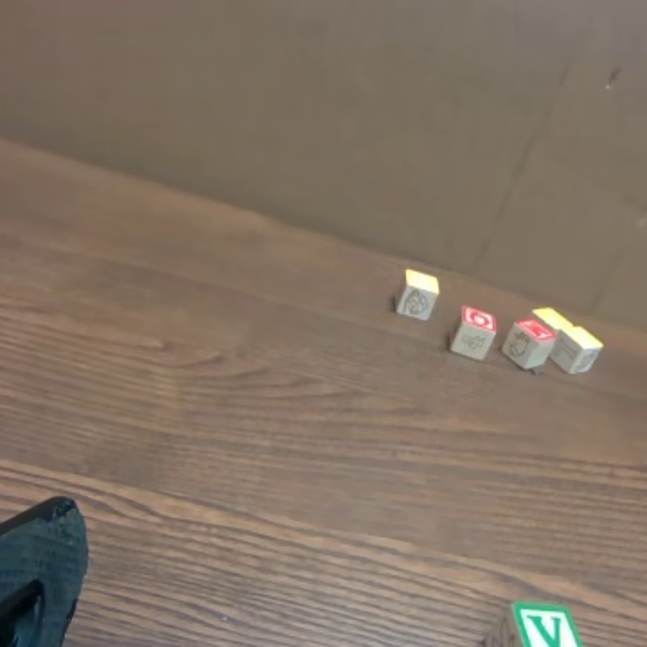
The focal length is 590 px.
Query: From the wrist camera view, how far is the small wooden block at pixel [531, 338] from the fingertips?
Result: 41.9 cm.
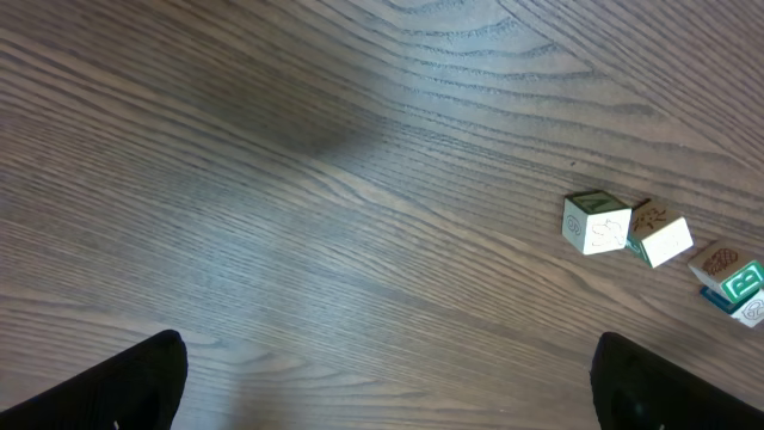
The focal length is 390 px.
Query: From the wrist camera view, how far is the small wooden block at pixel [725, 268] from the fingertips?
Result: 32.2 cm.
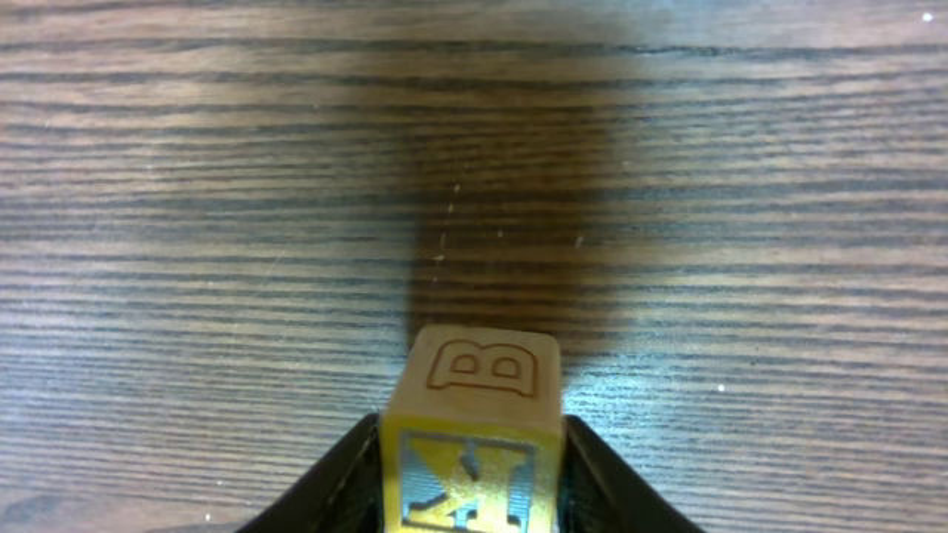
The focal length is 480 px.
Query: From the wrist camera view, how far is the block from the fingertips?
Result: 1.8 cm.
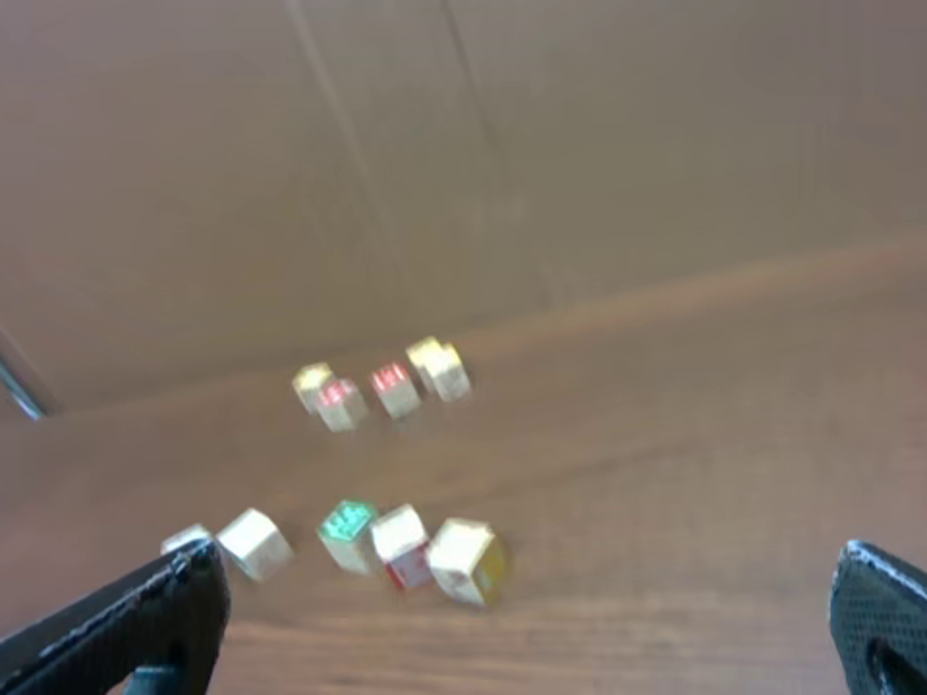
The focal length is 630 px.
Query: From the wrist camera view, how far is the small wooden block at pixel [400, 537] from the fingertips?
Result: 30.3 cm.
